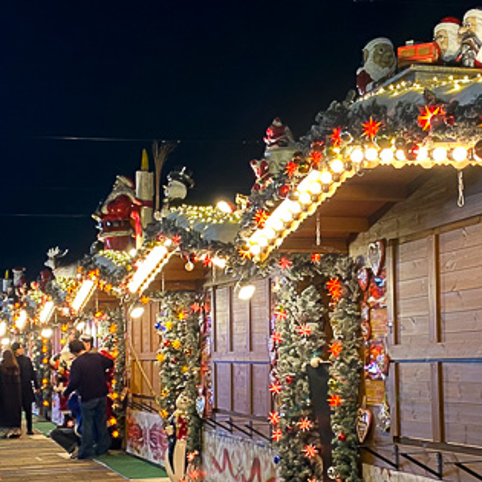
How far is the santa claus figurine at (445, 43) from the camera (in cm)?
732.0
